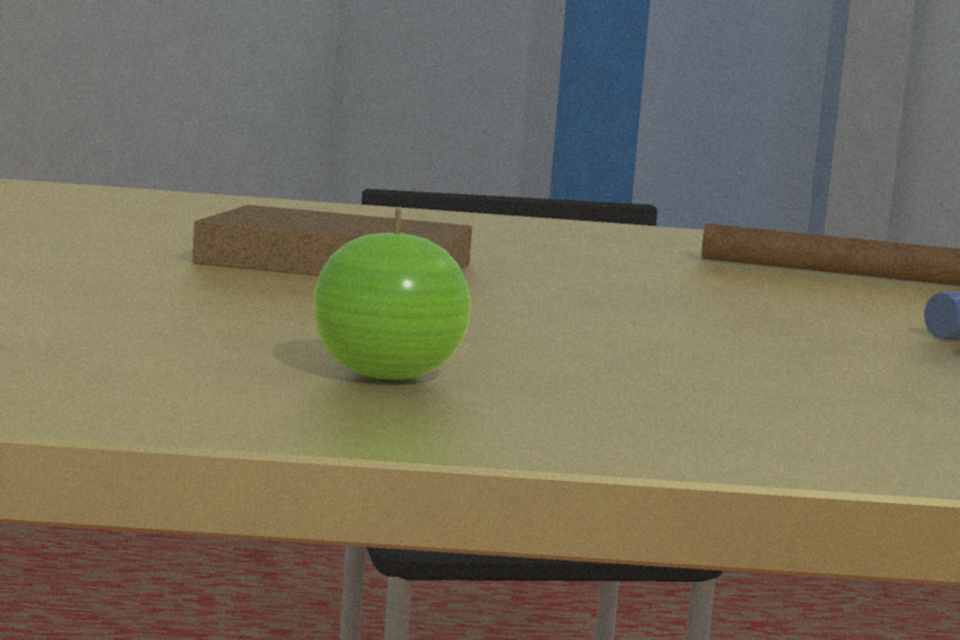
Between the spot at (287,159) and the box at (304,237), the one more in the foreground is the box at (304,237).
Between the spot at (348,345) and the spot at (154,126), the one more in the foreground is the spot at (348,345).
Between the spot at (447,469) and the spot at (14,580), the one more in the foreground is the spot at (447,469).
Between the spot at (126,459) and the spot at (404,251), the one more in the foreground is the spot at (126,459).
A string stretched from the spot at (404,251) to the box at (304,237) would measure 28.8 cm.
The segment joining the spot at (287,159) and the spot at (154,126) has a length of 53.9 cm.
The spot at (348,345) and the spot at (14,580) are 260.0 cm apart.
